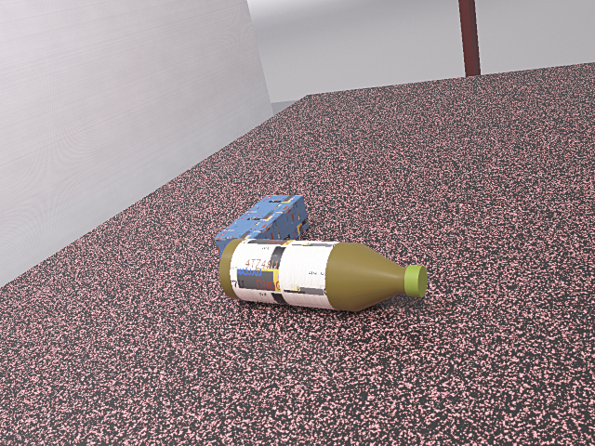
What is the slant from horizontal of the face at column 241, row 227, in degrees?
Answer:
about 0 deg
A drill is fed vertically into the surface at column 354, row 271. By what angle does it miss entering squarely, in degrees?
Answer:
about 53 deg
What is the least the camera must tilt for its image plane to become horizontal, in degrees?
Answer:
about 67 deg
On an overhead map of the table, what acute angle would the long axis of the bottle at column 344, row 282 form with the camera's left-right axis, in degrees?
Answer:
about 28 deg
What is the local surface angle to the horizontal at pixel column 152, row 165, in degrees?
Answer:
about 90 deg
